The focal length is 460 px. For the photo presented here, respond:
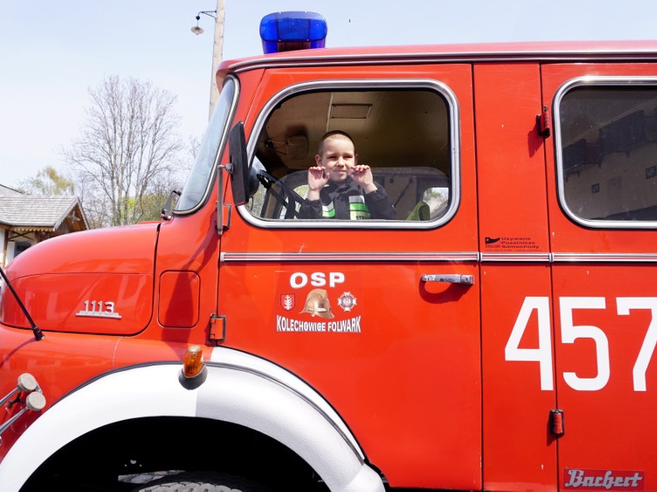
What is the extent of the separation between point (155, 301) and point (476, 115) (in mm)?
1608

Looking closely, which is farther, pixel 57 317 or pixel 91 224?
pixel 91 224

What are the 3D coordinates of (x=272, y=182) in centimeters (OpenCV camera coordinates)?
(-29, -33, 242)

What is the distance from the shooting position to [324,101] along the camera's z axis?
7.27 ft

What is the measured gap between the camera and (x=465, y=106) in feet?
6.65

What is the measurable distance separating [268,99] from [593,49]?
1.43 meters

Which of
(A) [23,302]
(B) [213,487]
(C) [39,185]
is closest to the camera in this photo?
(B) [213,487]

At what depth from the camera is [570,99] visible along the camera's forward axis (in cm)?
201

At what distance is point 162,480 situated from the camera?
1792 millimetres

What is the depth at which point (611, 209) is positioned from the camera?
1.96 m

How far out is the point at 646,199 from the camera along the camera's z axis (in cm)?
197

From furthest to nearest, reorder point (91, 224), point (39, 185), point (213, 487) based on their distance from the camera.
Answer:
point (39, 185) > point (91, 224) > point (213, 487)

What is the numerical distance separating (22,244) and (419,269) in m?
21.2

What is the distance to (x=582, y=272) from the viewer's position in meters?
1.86

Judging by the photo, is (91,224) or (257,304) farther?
(91,224)

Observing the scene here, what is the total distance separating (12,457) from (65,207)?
20.2 m

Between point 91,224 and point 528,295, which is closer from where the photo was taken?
point 528,295

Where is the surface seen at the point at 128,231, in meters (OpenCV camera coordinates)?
(-0.92, -0.07, 2.13)

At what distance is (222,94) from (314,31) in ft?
1.89

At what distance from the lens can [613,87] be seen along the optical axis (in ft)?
6.57

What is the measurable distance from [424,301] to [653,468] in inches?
42.4

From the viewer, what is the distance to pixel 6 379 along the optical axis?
1949 millimetres

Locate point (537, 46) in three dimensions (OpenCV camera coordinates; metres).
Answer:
(0.93, -0.88, 2.05)
